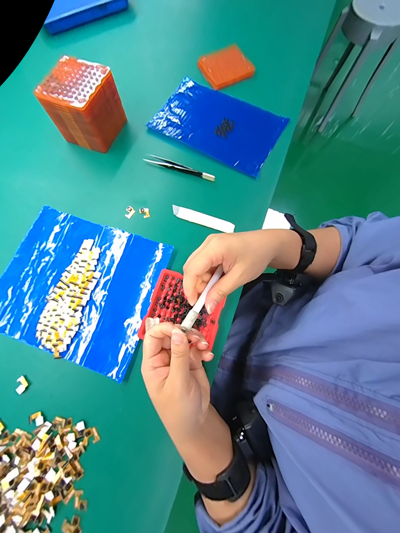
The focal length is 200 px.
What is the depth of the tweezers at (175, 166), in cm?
34.6
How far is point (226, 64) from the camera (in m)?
0.412
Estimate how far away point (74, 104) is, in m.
0.300
